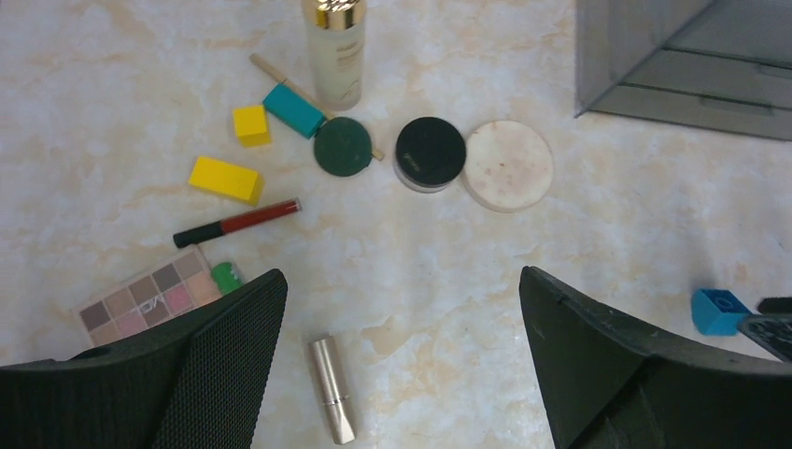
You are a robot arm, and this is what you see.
Prompt: If the green disc at x=342, y=144 and the beige disc at x=507, y=173 were packed into a tray keeping their left-to-right order from the photo, which end would the green disc at x=342, y=144 go in, right or left?
Response: left

Prompt: Viewing this photo upside down, on which side of the teal block at x=289, y=108 does the beige disc at x=507, y=173 appear: left or right?
Response: left

